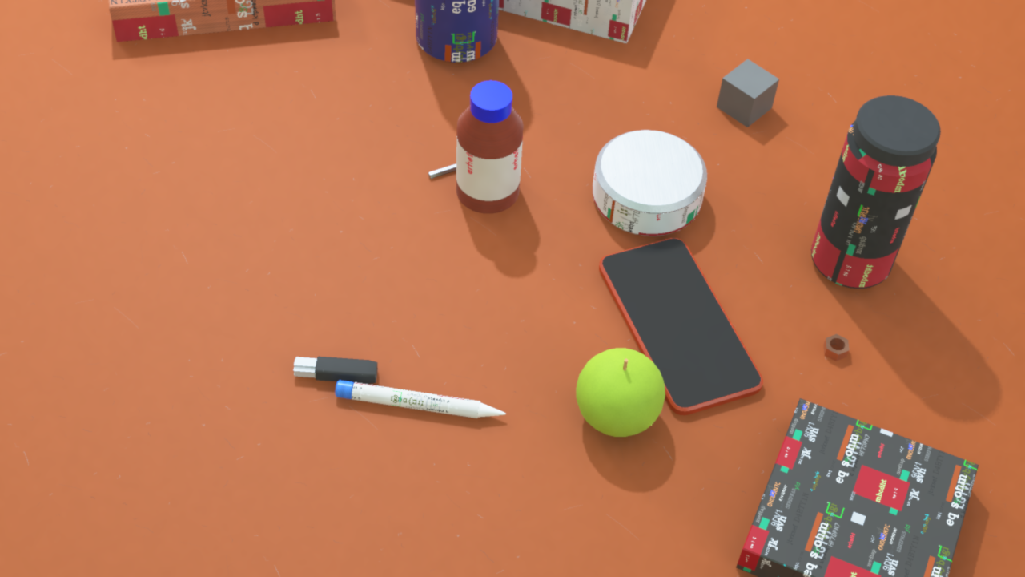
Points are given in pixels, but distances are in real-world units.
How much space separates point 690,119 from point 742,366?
0.250 metres

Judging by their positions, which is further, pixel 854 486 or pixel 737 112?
pixel 737 112

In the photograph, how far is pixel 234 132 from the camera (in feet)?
3.740

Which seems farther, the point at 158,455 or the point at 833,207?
the point at 833,207

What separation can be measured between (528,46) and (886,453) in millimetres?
474

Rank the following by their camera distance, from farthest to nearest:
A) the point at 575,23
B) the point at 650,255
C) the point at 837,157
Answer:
1. the point at 575,23
2. the point at 837,157
3. the point at 650,255

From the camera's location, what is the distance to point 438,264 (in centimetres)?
106.6

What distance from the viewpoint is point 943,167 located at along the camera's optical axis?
114.8 centimetres

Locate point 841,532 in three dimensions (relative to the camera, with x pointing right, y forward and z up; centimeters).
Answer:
(20.8, 91.1, -15.4)

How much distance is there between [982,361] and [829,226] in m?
0.146

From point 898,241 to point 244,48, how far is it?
0.554 m

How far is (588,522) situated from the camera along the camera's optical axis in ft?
3.077

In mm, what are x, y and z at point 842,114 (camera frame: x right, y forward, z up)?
(271, 1180, 143)

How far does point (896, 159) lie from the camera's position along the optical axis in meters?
0.954

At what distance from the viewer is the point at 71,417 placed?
971 millimetres

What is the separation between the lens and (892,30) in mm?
1246

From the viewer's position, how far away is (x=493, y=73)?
1193mm

